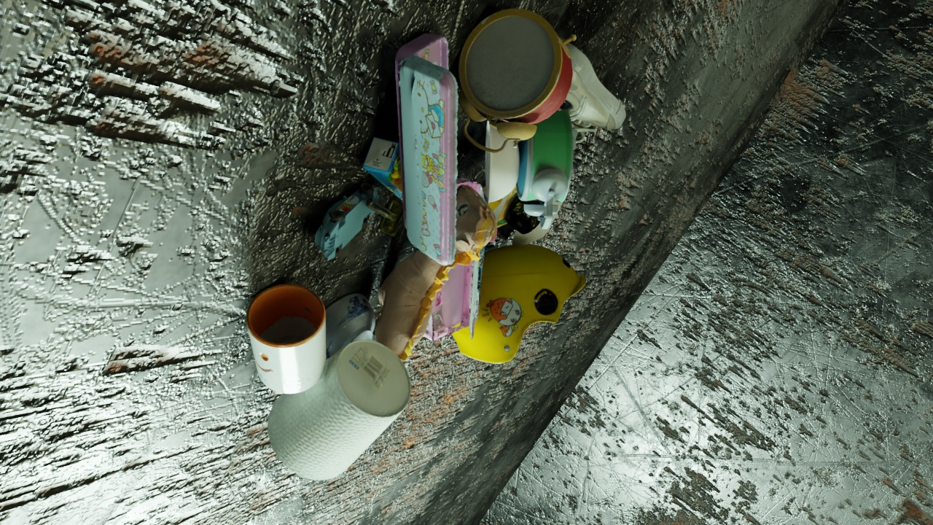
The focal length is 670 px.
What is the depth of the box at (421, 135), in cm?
69.1
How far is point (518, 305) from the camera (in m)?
1.014
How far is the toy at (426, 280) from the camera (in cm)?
83.5
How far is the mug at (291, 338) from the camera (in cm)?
75.1
